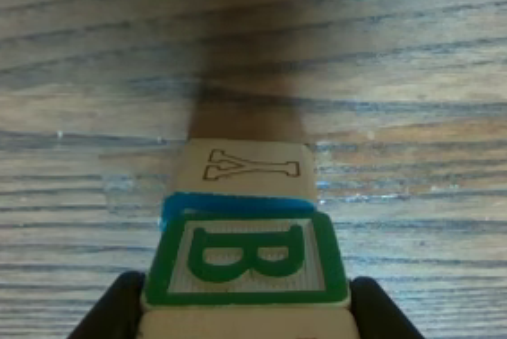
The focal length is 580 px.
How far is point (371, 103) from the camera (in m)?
0.137
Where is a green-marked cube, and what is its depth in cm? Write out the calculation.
Location: (260, 259)
Edges: (154, 259), (339, 259)
Size in pixels = 339 − 154 = 185 px
Physical size ≈ 2.9 cm
Distance from the camera = focal length × physical size ÷ size in pixels = 580 × 2.9 ÷ 185 = 9.1 cm
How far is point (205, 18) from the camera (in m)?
0.132
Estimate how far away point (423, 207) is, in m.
0.144
